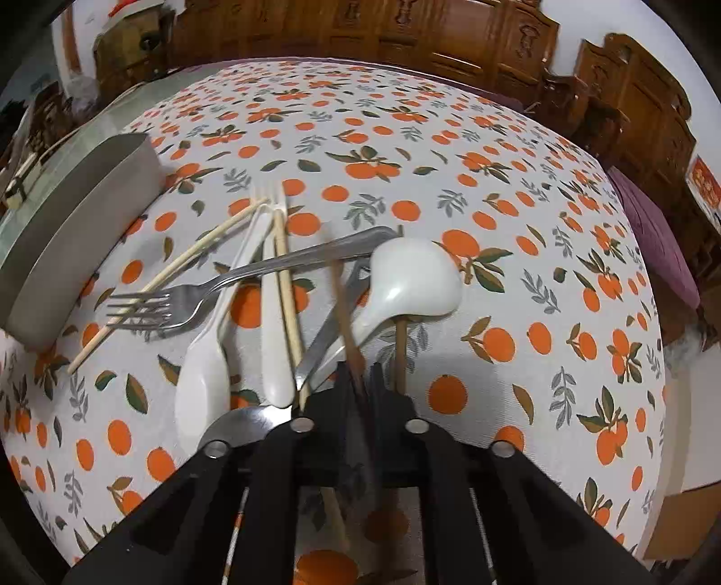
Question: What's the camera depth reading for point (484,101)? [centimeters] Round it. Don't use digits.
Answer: thirty-six centimetres

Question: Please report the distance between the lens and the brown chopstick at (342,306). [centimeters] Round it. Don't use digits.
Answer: fourteen centimetres

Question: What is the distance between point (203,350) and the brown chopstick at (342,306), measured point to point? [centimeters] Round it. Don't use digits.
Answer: seven centimetres

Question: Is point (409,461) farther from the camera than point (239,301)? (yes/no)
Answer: no

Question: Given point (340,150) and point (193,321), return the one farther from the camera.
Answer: point (340,150)

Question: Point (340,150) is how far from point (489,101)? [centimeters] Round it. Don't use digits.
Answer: thirty-eight centimetres

